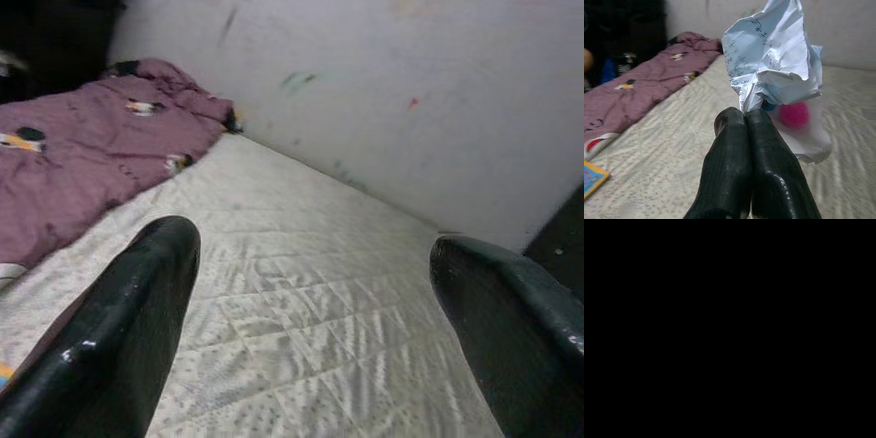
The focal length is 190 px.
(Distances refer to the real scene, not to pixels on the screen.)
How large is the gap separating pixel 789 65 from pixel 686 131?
614 mm

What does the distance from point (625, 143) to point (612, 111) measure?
19.6cm

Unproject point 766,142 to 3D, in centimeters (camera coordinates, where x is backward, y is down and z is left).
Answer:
(-6.7, 1.2, -1.4)

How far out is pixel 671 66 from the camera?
3.678 ft

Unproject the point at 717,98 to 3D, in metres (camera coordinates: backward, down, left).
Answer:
(-0.875, -0.048, 0.056)

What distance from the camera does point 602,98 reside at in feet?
2.796

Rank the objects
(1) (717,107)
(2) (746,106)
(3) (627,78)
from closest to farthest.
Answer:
1. (2) (746,106)
2. (1) (717,107)
3. (3) (627,78)

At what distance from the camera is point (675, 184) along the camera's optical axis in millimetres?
505

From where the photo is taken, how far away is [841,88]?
0.954m

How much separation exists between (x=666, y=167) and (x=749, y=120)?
0.532 metres

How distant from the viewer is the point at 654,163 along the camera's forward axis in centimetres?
56.7

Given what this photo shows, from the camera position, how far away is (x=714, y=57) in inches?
50.43

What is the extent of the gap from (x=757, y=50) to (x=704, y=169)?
9.9 cm

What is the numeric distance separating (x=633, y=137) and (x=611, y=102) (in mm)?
271

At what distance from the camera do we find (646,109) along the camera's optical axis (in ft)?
2.571

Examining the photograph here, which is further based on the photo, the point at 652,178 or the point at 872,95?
the point at 872,95

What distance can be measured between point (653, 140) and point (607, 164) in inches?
5.81

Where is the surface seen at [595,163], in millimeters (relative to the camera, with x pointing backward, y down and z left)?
(-569, 168, 412)

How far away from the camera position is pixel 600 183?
1.653ft

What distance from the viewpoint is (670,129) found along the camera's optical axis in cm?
69.7

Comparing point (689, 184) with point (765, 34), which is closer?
point (765, 34)

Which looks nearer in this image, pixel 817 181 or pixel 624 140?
pixel 817 181

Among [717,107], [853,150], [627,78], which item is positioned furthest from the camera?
[627,78]
